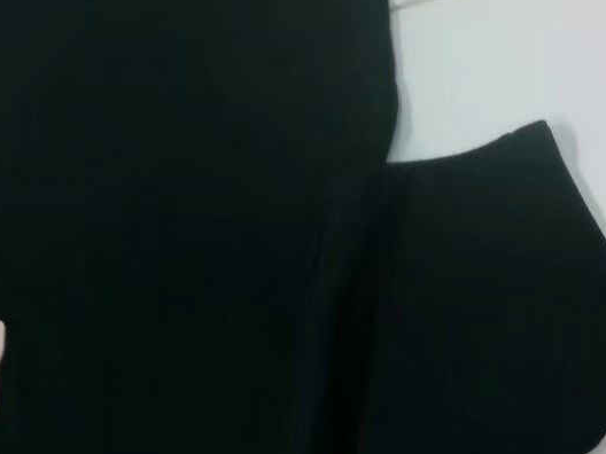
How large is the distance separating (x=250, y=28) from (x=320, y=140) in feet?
0.277

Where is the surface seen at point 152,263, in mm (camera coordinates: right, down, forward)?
(-65, 15, 299)

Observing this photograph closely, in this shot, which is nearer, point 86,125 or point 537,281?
point 537,281

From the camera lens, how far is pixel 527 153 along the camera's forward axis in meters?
0.251

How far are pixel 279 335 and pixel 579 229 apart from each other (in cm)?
11.2

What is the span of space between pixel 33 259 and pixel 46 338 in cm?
4.4

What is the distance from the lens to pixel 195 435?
25.4cm

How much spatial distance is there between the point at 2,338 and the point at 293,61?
18.0cm

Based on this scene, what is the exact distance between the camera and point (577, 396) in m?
0.210

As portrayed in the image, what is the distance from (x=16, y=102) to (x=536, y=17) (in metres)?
0.272

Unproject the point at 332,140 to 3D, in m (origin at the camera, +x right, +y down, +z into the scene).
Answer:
(0.012, -0.036, 0.291)

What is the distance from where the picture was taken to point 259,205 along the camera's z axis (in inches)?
11.42

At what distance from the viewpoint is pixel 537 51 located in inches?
10.74

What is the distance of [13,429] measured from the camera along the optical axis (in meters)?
0.287

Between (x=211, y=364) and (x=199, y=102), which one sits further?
(x=199, y=102)

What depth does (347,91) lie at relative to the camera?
0.300 m

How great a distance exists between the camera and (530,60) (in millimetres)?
272

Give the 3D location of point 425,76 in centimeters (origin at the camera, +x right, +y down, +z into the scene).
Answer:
(5.1, -6.3, 28.9)

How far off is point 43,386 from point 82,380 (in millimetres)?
19

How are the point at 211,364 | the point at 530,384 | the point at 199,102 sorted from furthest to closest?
the point at 199,102 > the point at 211,364 > the point at 530,384

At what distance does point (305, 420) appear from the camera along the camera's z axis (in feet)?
0.782

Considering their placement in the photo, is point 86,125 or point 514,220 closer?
point 514,220

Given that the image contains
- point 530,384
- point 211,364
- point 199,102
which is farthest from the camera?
point 199,102
